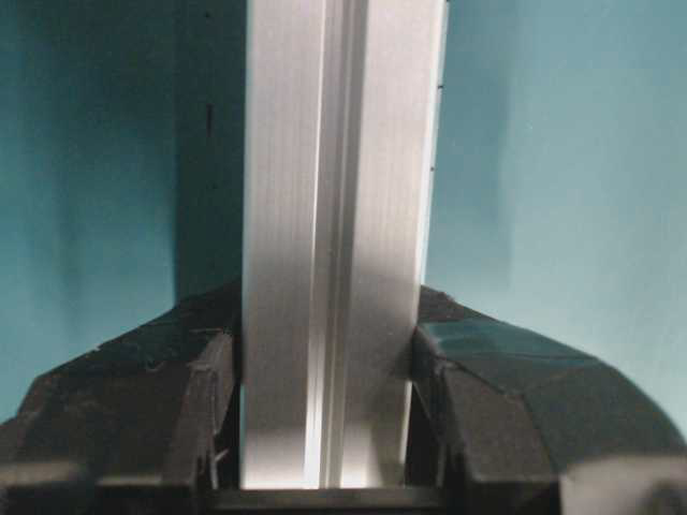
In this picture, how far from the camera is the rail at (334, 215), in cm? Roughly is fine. Roughly 11 cm.
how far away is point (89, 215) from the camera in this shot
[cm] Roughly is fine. Close to 15 cm.
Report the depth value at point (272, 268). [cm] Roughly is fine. Looks like 11 cm.
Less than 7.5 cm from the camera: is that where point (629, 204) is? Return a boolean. False
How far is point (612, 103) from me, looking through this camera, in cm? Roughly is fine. About 15 cm.
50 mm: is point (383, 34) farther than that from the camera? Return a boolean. True
